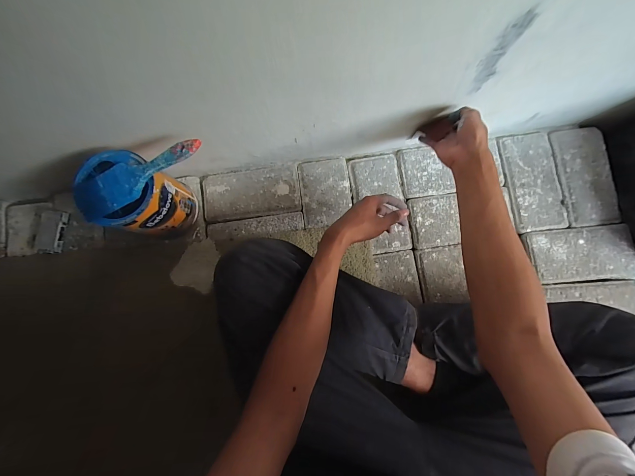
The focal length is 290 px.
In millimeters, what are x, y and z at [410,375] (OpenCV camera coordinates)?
(153, 228, 473)

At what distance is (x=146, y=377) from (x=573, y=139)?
1.26m

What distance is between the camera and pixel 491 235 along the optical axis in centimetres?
36.3

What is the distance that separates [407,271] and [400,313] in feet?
0.44

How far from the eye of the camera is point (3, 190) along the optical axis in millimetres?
660

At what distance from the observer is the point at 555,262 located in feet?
1.89

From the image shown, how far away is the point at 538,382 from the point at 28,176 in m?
1.07

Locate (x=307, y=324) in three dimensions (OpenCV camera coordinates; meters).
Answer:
(-0.013, 0.111, 0.367)

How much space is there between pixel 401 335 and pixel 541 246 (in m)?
0.37

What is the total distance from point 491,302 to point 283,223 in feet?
1.32

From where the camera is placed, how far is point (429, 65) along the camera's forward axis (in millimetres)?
466

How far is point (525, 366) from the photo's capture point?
0.888 feet

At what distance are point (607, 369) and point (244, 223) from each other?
2.060ft

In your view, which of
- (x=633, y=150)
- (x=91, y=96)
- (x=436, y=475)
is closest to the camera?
(x=436, y=475)

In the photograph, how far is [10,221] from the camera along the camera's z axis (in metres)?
0.63

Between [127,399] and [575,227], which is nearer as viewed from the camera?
[575,227]

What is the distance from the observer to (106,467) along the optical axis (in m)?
0.78

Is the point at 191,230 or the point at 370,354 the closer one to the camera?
the point at 370,354

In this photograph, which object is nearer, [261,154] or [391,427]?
[391,427]

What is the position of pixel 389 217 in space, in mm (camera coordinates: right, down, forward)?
(117, -33, 464)

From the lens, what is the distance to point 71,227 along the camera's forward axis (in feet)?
2.01

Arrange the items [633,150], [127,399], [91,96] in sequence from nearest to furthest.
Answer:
[91,96] → [633,150] → [127,399]

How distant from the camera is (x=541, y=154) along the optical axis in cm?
61.1
